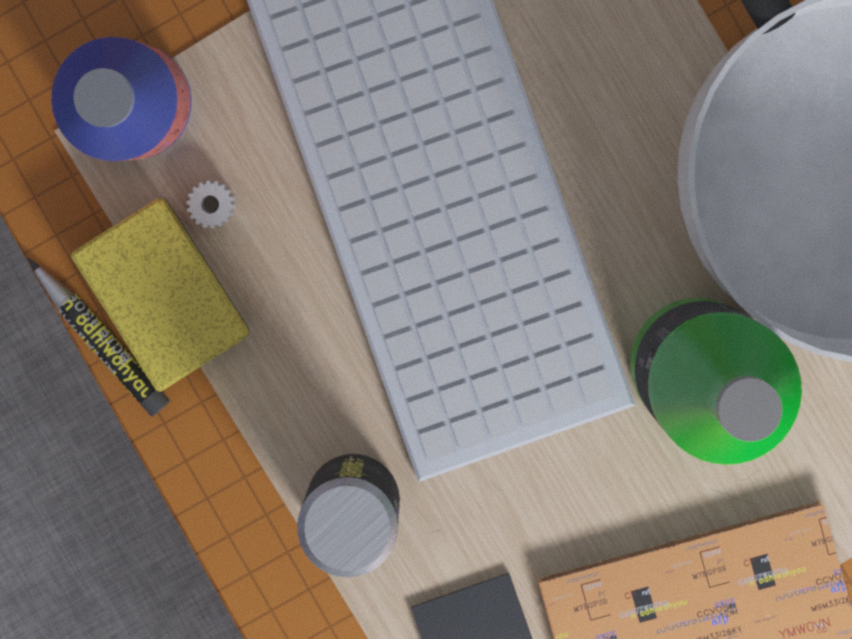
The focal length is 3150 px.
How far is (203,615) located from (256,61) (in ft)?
3.00

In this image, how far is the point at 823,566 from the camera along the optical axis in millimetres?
1775

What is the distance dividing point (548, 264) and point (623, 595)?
0.19m

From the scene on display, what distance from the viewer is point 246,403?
70.43 inches

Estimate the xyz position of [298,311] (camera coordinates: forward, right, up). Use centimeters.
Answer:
(178.6, -7.2, 0.5)

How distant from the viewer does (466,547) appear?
1.79 metres

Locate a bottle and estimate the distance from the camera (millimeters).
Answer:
(121, 99), 1612 millimeters

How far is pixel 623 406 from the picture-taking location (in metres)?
1.77

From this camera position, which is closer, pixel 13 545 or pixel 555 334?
pixel 555 334

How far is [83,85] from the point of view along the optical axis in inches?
63.44

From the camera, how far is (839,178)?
1777 millimetres

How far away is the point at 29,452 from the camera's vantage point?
2.59 metres

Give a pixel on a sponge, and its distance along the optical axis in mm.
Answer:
[161,294], 1752 mm

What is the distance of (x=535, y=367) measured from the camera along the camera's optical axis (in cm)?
177.3

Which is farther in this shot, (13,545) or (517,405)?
(13,545)

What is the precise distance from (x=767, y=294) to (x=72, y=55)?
0.42 metres

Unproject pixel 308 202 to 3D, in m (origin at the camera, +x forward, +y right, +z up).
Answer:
(1.782, -0.067, 0.066)

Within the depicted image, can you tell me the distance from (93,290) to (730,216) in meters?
0.36
